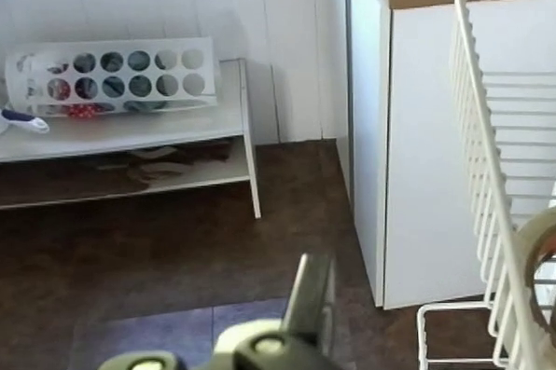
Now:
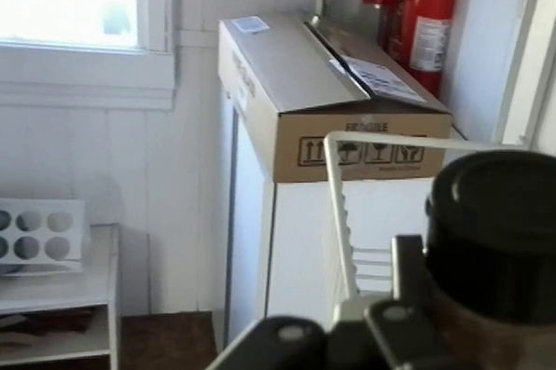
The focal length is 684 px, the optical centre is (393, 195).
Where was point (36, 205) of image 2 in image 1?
[170, 44]
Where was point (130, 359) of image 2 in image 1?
[267, 184]
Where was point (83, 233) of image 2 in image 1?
[214, 69]
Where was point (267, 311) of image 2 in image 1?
[389, 138]
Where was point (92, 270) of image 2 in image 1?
[226, 104]
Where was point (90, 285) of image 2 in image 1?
[226, 118]
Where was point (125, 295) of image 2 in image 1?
[257, 126]
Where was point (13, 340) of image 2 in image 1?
[167, 169]
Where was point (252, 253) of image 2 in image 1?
[372, 81]
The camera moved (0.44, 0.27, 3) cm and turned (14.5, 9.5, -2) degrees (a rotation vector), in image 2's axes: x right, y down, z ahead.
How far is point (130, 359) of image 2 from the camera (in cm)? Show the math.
Match in image 1: (267, 184)
Lens distortion: small
With the camera's turn undone = (267, 184) rotated by (-14.5, -9.5, 2) degrees = (136, 357)
Disparity in x = 136 − 130 = 6 px, too small to triangulate
Depth ≈ 163.1 cm
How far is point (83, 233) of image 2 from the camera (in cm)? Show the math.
Match in image 1: (214, 69)
Lens distortion: small
With the camera's turn undone = (214, 69) rotated by (-14.5, -9.5, 2) degrees = (91, 233)
Disparity in x = 91 − 83 = 8 px, too small to triangulate
Depth ≈ 139.5 cm
